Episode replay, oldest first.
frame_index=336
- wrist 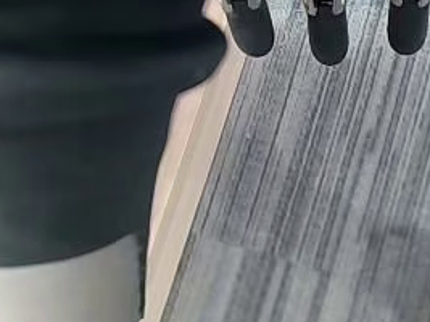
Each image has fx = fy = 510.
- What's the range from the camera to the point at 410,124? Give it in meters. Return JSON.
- {"estimate_m": 0.576}
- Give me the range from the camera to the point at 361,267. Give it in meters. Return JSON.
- {"estimate_m": 0.570}
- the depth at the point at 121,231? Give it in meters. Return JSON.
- {"estimate_m": 0.085}
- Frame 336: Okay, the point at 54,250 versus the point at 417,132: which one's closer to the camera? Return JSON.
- {"estimate": "point at 54,250"}
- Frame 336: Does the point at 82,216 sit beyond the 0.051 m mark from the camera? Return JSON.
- {"estimate": true}
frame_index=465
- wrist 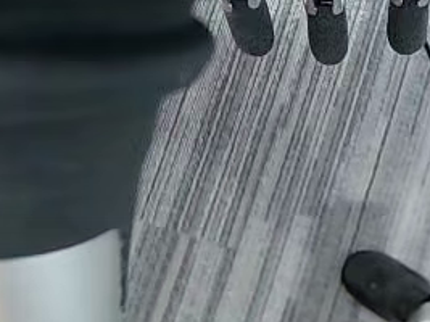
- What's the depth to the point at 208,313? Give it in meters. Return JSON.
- {"estimate_m": 0.597}
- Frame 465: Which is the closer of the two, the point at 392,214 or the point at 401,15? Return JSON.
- {"estimate": "point at 401,15"}
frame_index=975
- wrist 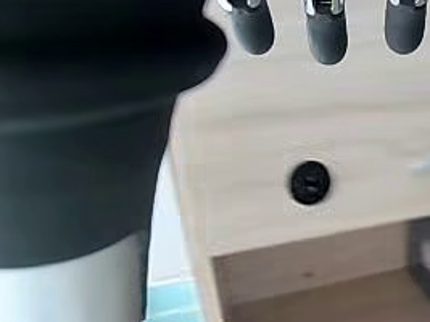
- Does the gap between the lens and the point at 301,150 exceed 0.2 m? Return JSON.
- {"estimate": true}
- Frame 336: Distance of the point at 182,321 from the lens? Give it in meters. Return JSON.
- {"estimate_m": 0.651}
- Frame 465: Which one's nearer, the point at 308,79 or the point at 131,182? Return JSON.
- {"estimate": "point at 131,182"}
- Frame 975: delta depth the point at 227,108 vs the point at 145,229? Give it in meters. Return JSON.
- {"estimate_m": 0.274}
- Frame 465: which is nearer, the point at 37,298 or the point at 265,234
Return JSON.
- {"estimate": "point at 37,298"}
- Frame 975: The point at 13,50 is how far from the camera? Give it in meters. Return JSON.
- {"estimate_m": 0.067}
